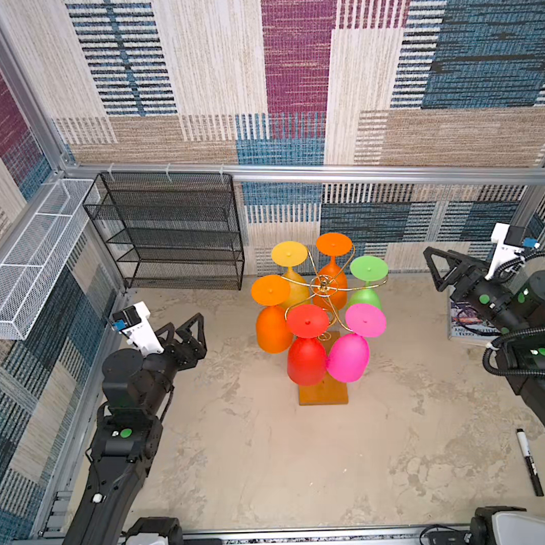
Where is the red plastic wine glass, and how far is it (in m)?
(307, 360), 0.758 m
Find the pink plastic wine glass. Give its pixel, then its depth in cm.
(347, 363), 78.4 cm
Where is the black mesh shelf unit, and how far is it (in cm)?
(160, 230), 112.6 cm
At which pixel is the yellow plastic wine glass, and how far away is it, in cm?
(290, 254), 80.6 cm
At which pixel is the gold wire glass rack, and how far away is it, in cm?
(324, 392), 96.1 cm
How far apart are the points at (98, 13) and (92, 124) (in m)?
0.227
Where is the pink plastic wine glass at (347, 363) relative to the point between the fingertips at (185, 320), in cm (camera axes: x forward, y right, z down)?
4.1, 31.6, 8.7
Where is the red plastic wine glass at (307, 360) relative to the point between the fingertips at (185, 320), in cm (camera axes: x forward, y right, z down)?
1.5, 23.3, 7.9
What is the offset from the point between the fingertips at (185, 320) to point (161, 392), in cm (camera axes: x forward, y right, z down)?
-11.6, -0.7, 11.5
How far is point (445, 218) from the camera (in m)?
1.124
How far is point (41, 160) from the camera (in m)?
0.897
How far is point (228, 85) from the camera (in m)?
0.822
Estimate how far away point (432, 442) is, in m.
0.905
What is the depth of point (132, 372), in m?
0.540
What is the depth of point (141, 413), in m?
0.566
